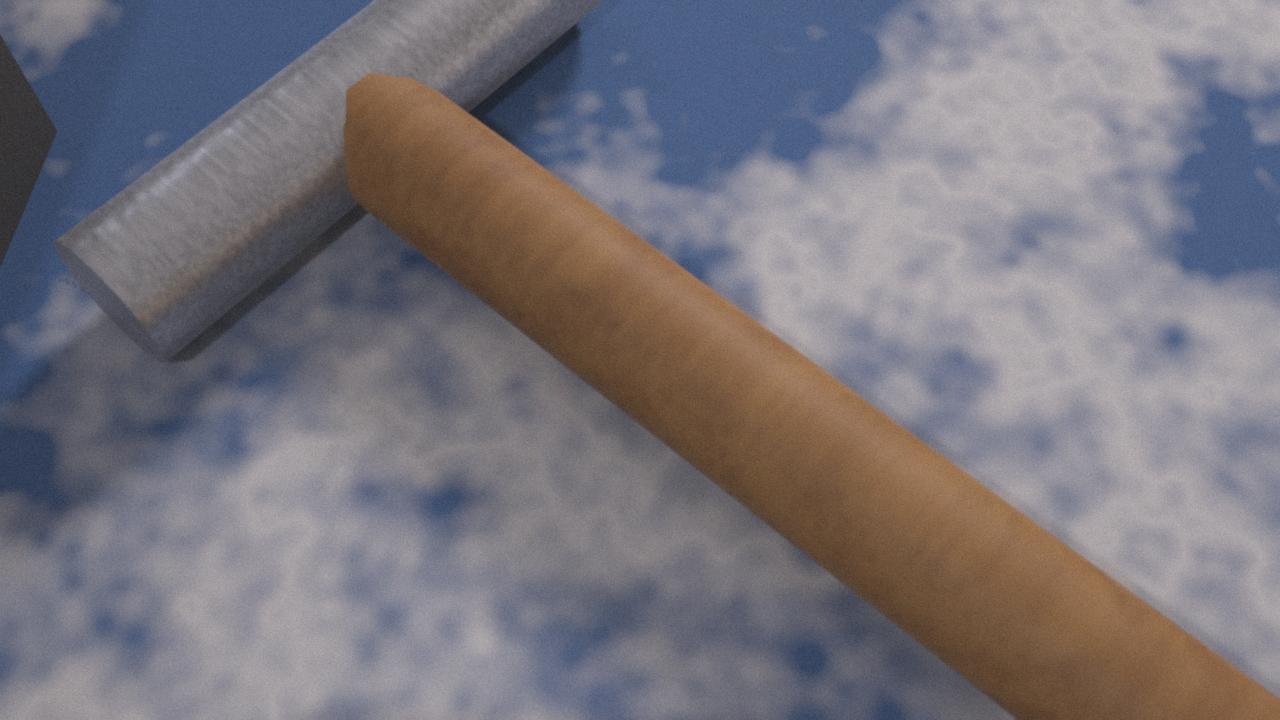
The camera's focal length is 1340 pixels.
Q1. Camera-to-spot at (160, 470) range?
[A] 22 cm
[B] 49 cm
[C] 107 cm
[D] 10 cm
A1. A

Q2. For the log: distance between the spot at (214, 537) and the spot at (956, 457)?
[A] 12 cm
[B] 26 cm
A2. A

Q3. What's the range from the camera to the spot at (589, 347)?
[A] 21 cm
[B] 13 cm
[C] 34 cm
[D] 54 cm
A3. A

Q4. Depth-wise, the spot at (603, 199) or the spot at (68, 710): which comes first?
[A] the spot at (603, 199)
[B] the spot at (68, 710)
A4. B

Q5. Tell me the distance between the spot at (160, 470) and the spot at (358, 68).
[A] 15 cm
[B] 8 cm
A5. B

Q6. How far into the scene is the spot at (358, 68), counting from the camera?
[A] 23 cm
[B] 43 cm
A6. A

